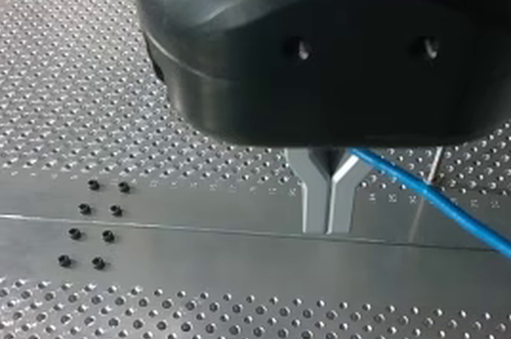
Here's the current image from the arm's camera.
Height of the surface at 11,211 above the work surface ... 0.0 inches
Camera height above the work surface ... 17.3 inches
